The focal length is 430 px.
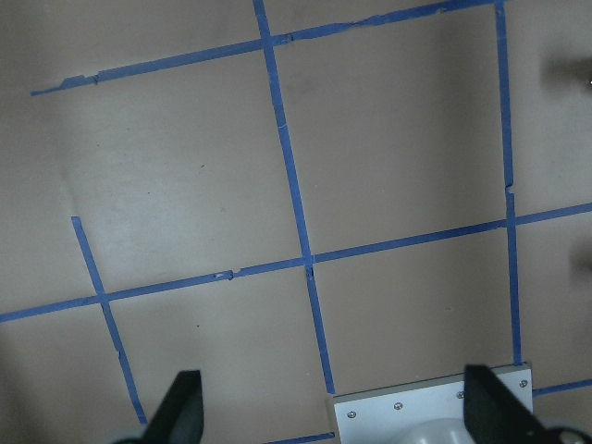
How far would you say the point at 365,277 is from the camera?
1.682 feet

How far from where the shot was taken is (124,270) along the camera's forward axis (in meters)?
0.503

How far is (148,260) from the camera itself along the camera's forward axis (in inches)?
19.69

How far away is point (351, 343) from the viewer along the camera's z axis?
21.14 inches

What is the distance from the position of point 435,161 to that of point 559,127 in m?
0.139

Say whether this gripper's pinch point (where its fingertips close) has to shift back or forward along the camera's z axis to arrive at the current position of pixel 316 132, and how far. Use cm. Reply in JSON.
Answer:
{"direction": "forward", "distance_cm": 30.5}

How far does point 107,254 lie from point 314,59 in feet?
1.044

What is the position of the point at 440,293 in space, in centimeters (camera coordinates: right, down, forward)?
(17.3, 8.7, 52.1)

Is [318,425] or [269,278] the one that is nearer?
[269,278]

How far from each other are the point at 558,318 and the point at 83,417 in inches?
24.34

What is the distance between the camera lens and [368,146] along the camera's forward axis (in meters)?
0.470

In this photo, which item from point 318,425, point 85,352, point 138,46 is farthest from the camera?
point 318,425

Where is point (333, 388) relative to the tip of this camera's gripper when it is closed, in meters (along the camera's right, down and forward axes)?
(0.034, 0.158, 0.395)

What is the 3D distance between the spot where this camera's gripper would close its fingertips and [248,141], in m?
0.344

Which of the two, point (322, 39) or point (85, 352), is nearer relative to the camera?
point (322, 39)

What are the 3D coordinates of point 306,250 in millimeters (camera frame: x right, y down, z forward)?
(10, 33, 502)

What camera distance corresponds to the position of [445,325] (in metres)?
0.533

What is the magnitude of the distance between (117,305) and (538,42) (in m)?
0.552

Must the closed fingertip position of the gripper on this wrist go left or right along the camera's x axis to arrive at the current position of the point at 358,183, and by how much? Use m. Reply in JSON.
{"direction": "right", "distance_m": 0.056}

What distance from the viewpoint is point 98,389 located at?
0.546m

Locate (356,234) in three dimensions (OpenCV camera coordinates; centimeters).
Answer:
(6.8, 1.4, 49.8)

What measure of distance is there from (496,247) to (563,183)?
4.02 inches

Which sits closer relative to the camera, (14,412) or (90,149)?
(90,149)

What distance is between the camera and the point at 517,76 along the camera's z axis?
17.85 inches

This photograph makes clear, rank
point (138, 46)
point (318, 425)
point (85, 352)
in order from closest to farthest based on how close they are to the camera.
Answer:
point (138, 46)
point (85, 352)
point (318, 425)

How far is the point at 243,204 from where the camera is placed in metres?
0.485

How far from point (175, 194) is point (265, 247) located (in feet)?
0.387
